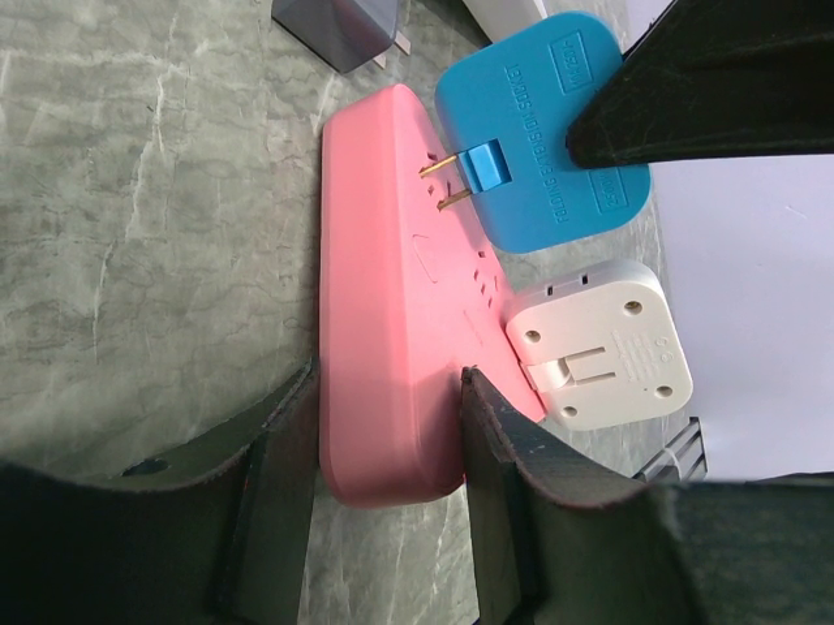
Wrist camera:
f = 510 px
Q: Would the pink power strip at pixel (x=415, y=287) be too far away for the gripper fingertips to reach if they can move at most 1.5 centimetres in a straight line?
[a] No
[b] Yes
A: b
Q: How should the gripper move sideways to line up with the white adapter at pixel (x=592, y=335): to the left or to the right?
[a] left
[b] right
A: b
